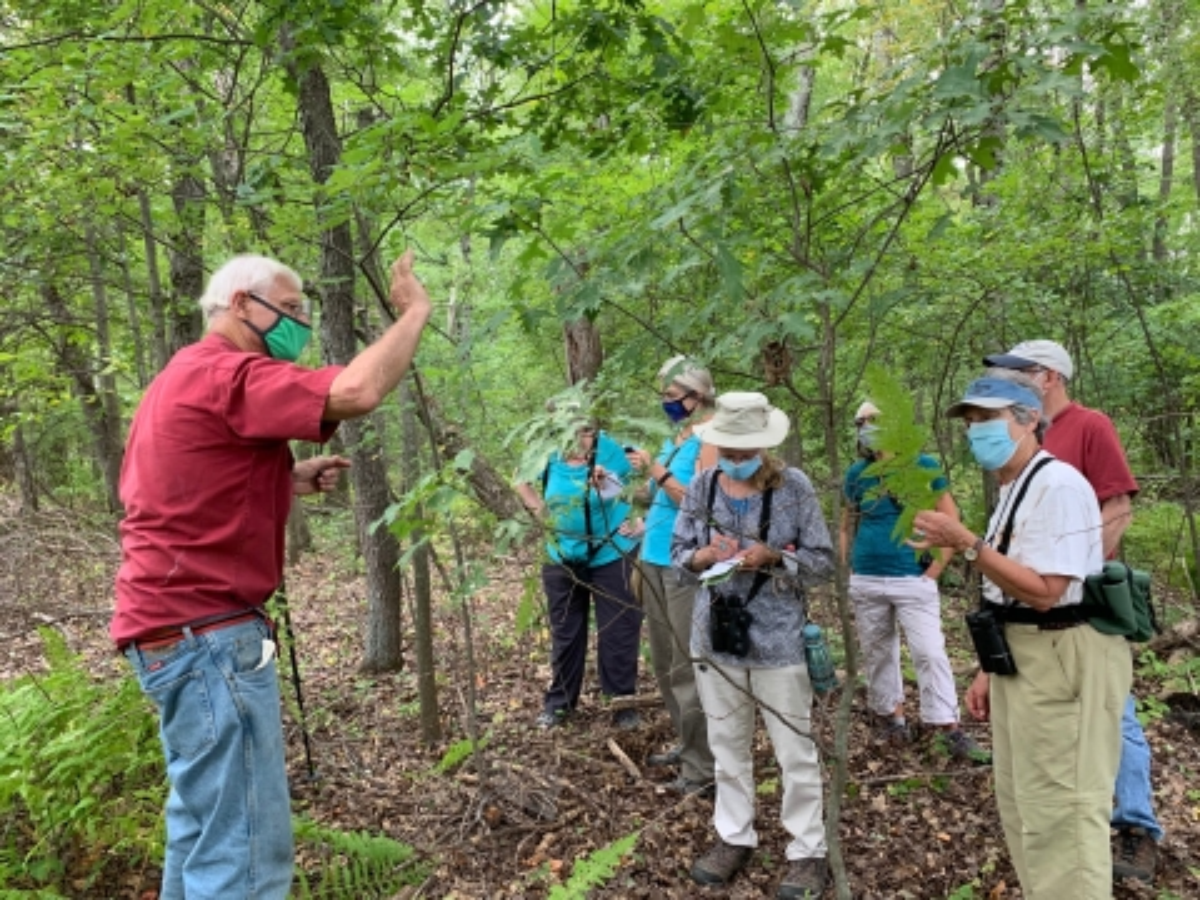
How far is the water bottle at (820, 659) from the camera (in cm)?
319.1
